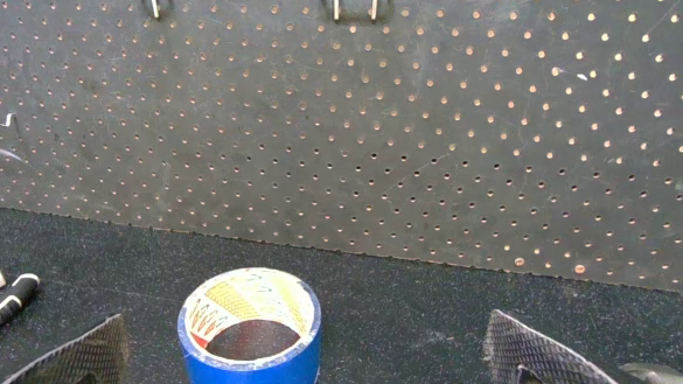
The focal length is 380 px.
The pegboard seen at [451, 132] lands on which side, left or right, if the image is flipped top-to-bottom? -> Right
Would a gripper starting at the left edge of the image have more or less risk of hitting the pegboard seen at [451, 132] than one at the right edge? -> Less
